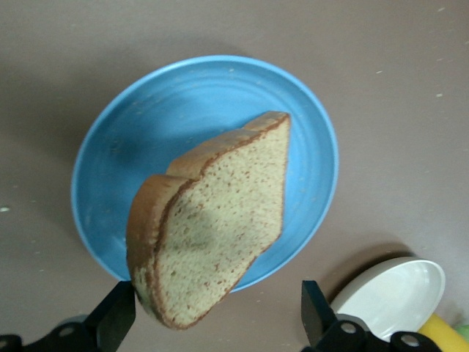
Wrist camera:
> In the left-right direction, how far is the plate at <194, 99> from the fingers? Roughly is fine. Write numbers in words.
Left two centimetres
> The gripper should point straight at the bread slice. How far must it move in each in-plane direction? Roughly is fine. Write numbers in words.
Left one centimetre / up four centimetres
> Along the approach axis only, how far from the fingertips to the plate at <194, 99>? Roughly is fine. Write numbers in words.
Four centimetres
